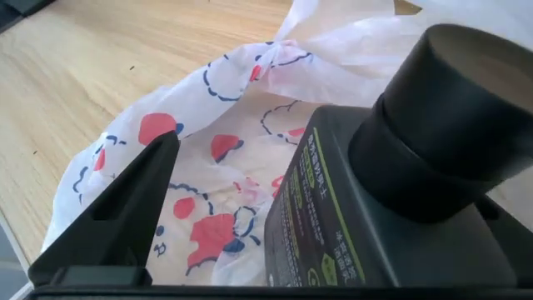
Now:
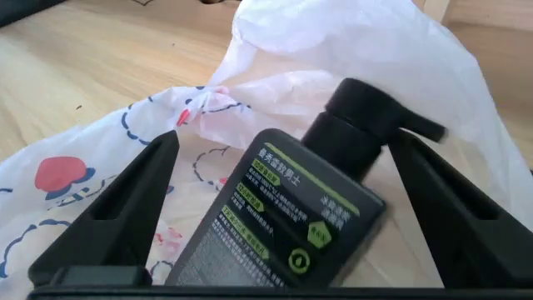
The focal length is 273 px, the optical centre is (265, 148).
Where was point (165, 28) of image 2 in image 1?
out of view
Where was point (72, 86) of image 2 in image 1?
[122, 51]
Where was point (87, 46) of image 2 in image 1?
[127, 12]
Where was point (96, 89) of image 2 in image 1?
[144, 52]
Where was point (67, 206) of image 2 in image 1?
hidden
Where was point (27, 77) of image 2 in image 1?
[81, 47]
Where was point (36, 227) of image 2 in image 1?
hidden
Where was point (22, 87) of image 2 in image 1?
[79, 56]
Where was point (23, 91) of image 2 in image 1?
[81, 60]
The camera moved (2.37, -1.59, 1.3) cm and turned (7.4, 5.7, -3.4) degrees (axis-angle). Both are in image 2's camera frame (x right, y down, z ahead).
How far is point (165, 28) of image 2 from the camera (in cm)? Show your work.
Same point in image 1: out of view, so can't triangulate
Depth by eye ≈ 42.6 cm
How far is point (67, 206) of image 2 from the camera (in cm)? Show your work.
Same point in image 1: hidden, so can't triangulate
Depth by eye ≈ 16.8 cm
